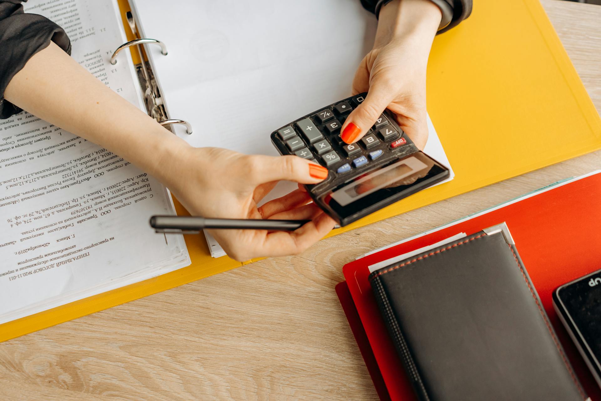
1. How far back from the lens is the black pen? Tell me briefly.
I'd say 343 millimetres.
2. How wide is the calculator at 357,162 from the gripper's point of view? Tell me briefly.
That'd be about 120 millimetres.
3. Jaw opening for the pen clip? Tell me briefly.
4 millimetres
